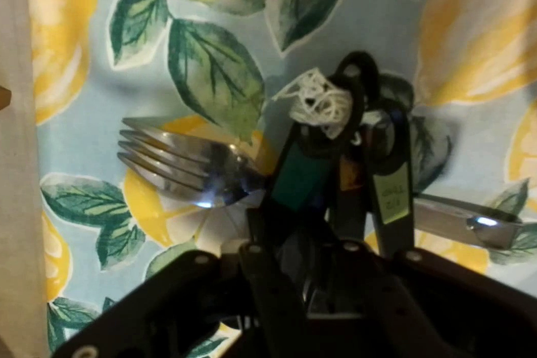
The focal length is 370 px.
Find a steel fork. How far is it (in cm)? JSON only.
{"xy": [188, 161], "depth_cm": 16.3}
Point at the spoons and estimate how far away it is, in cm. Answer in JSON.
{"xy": [301, 175], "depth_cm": 15.0}
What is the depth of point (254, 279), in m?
0.102
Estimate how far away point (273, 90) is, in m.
0.158
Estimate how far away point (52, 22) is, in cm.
14.5
